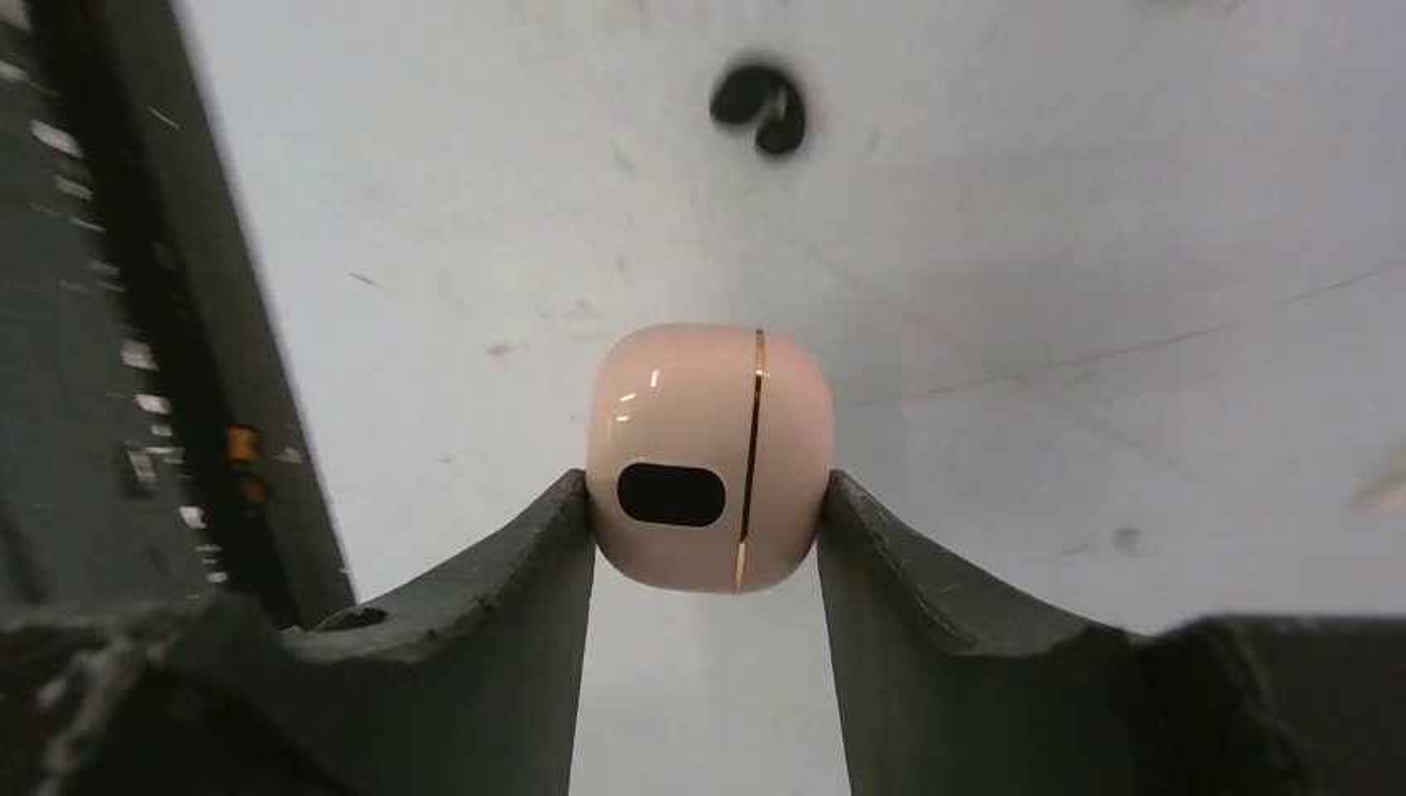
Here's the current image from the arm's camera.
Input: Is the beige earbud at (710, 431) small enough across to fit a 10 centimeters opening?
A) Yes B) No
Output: A
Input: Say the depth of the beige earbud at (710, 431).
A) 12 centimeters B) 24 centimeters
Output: A
